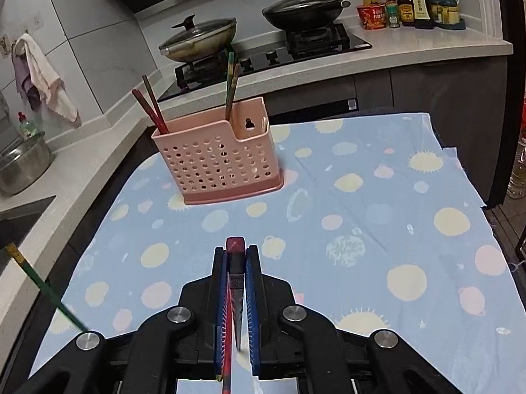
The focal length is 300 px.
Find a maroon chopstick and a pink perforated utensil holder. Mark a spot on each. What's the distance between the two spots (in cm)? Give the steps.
Maroon chopstick: pixel (162, 130), depth: about 49.8 cm
Pink perforated utensil holder: pixel (217, 160), depth: about 47.1 cm
Offset across the image: about 11.3 cm
Depth offset = 49.8 - 47.1 = 2.7 cm
Straight-line distance = sqrt(offset across the image^2 + depth offset^2) = sqrt(11.3^2 + 2.7^2) = 11.6 cm
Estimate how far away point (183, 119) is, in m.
0.499
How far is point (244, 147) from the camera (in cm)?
45.6
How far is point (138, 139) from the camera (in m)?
0.882
